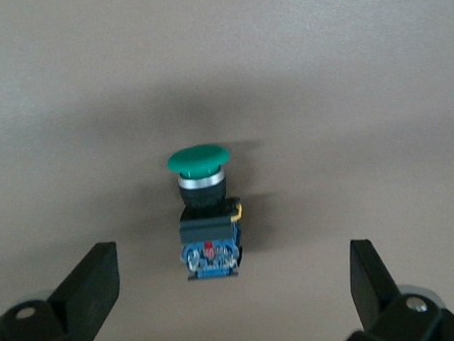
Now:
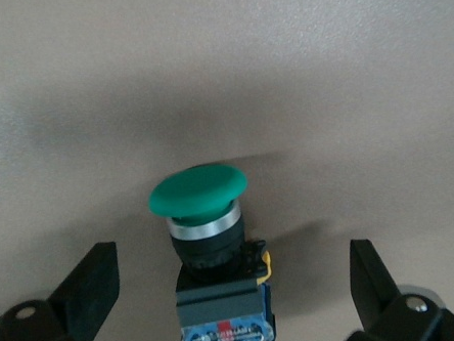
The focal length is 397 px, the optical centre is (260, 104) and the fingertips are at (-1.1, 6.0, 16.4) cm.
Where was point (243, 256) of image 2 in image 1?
[224, 204]
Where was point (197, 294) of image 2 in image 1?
[193, 223]
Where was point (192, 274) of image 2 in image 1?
[191, 211]
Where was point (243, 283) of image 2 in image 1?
[222, 219]
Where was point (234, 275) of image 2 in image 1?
[217, 214]
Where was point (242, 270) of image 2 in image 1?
[222, 212]
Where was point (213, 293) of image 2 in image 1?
[203, 224]
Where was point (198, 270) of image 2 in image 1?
[195, 209]
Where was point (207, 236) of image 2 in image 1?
[201, 187]
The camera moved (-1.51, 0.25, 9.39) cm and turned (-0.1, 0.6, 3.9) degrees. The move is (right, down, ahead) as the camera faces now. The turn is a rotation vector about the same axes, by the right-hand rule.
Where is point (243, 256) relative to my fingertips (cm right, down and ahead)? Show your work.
In image 1: (224, 204)
Lens distortion: small
Corrected for the turn = (224, 204) rotated by (0.1, -0.6, -3.9) degrees = (227, 206)
Shift in y = 206 - 256 = -50 px
Pixels from centre = 206 - 104 = 102 px
Depth = (focal length × move down - pixels from centre × move ahead) / shift = (397 × 0.25 - 102 × 9.39) / (-50) = (99.25 - 957.78) / (-50) = -858.53 / (-50) = 17.2 cm
Right of the camera = (x - centre x) × depth / focal length = (243 - 260) × 17.2 / 397 = -0.7 cm
Down from the camera = (y - centre y) × depth / focal length = (256 - 104) × 17.2 / 397 = 6.6 cm
From the fingertips = (right, down, depth) - fingertips = (-0.7, 6.6, 17.2) - (-1.1, 6.0, 16.4) = (0.4, 0.6, 0.8) cm
Between the fingers? maybe
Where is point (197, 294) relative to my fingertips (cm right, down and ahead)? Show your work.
In image 1: (193, 223)
Lens distortion: small
Corrected for the turn = (193, 223) rotated by (0.1, -0.6, -3.9) degrees = (197, 227)
Shift in y = 227 - 294 = -67 px
Pixels from centre = 227 - 104 = 123 px
Depth = (focal length × move down - pixels from centre × move ahead) / shift = (397 × 0.25 - 123 × 9.39) / (-67) = (99.25 - 1154.97) / (-67) = -1055.72 / (-67) = 15.8 cm
Right of the camera = (x - centre x) × depth / focal length = (197 - 260) × 15.8 / 397 = -2.5 cm
Down from the camera = (y - centre y) × depth / focal length = (294 - 104) × 15.8 / 397 = 7.6 cm
From the fingertips = (right, down, depth) - fingertips = (-2.5, 7.6, 15.8) - (-1.1, 6.0, 16.4) = (-1.4, 1.6, -0.6) cm
Between the fingers? maybe
